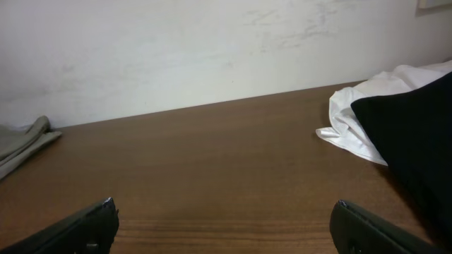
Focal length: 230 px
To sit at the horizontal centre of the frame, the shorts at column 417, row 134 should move left.
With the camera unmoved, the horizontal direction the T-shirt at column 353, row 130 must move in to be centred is left.
